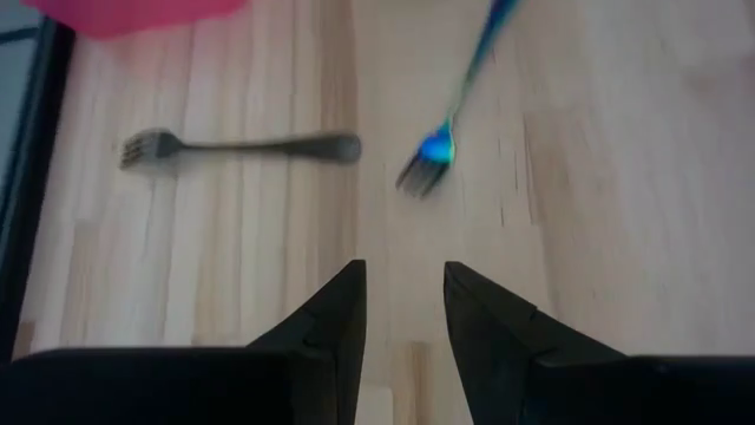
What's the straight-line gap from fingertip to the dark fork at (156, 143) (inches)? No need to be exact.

~11 inches.

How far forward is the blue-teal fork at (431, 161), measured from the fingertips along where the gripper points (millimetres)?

~149 millimetres.

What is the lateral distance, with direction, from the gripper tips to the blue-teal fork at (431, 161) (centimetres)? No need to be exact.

Right 2 centimetres.

